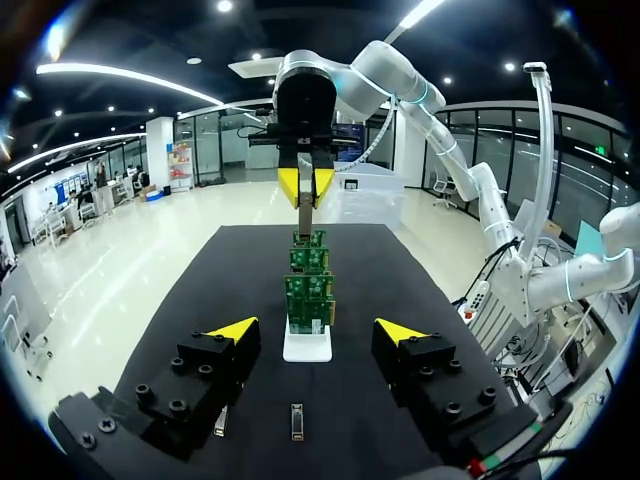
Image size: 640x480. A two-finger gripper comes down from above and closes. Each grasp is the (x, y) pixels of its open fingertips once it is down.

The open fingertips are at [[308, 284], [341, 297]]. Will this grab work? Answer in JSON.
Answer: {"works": true}

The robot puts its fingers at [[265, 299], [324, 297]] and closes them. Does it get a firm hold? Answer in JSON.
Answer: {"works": false, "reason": "finger_hits_object"}

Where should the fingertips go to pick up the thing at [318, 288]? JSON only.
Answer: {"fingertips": [[278, 293], [340, 293]]}

